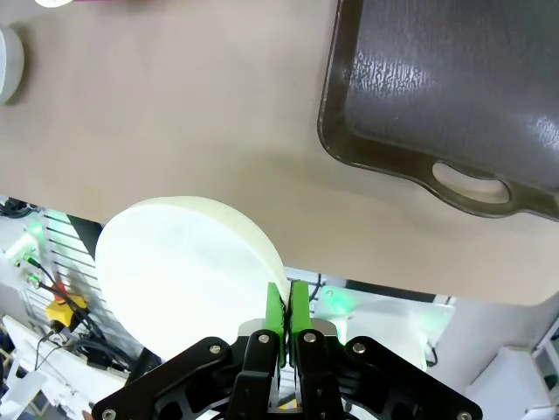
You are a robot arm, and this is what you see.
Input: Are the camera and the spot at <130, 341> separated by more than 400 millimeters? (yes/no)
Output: yes
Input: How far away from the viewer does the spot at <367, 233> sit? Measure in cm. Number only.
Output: 29.5
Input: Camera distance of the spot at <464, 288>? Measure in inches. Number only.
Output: 12.0
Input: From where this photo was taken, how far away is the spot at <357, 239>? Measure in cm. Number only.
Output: 29.9
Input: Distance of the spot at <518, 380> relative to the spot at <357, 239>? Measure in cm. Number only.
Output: 179.1
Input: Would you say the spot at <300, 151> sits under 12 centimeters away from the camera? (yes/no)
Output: no
